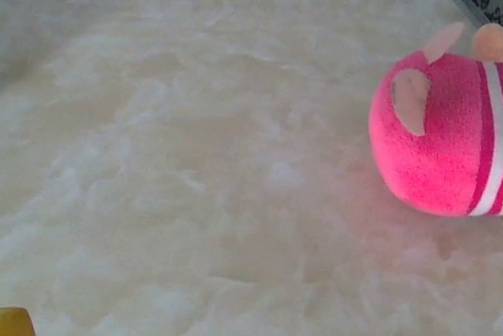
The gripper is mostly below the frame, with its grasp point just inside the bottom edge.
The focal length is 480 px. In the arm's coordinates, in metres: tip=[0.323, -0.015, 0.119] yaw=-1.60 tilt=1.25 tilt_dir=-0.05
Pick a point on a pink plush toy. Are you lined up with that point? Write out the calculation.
Pink plush toy: pixel (468, 139)
Going straight down, the gripper lands: below the image
Offset right in the image ≈ 0.089 m
Offset up in the image ≈ 0.112 m
Image right, in the arm's axes = (cos(yaw), sin(yaw)) = (cos(-1.60), sin(-1.60)) = (-0.029, -1.000)
Image up, in the arm's axes = (-sin(yaw), cos(yaw)) = (1.000, -0.029)
Move = offset right × image right + offset up × image up = 0.089 × (-0.029, -1.000) + 0.112 × (1.000, -0.029) = (0.109, -0.092) m
Goal = tip + move = (0.323, -0.015) + (0.109, -0.092) = (0.432, -0.107) m
Distance to move = √(0.109² + (-0.092)²) = 0.143 m
Lined up (within 0.02 m)? 0.143 ≥ 0.02, so no
